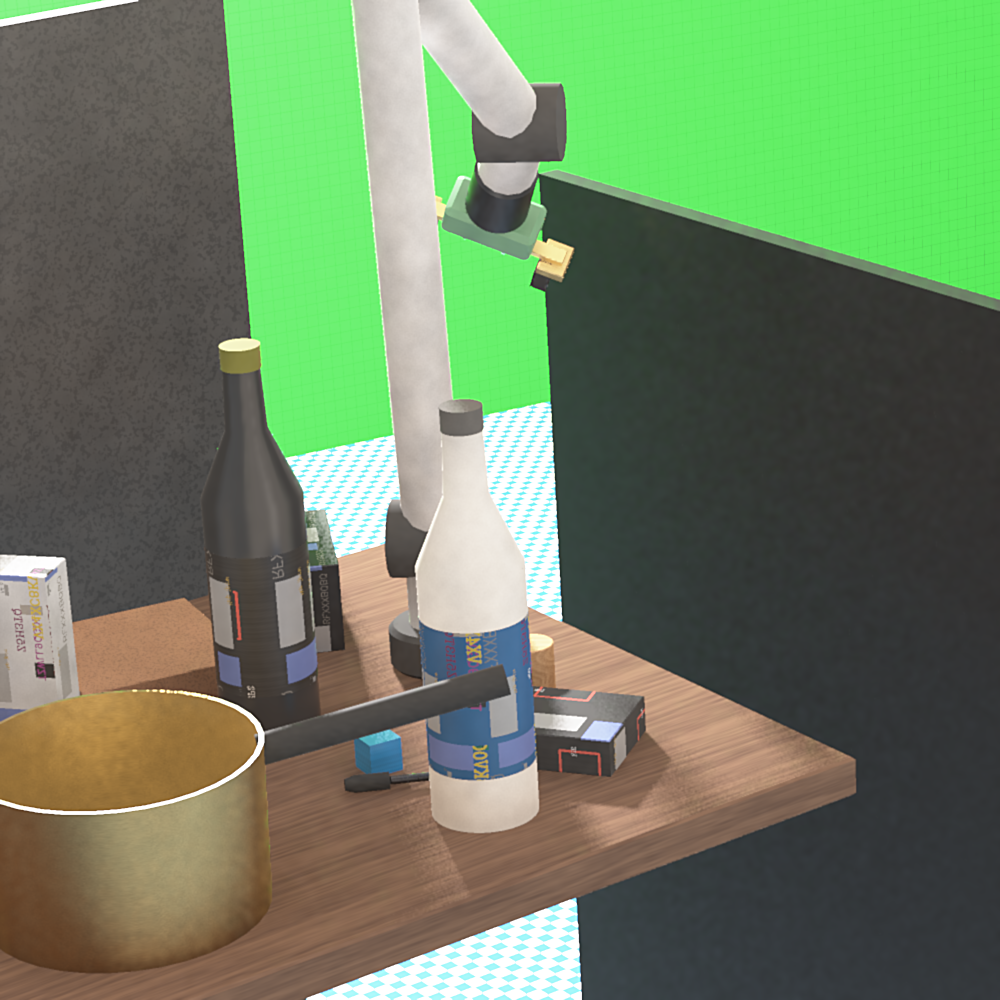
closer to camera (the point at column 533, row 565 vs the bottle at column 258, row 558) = The bottle at column 258, row 558
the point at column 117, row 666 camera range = 2.62 m
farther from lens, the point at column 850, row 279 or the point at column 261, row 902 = The point at column 850, row 279
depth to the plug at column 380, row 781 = 2.45 m
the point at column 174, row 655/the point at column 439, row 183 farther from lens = The point at column 439, row 183
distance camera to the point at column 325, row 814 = 2.42 m
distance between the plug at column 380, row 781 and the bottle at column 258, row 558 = 0.19 m
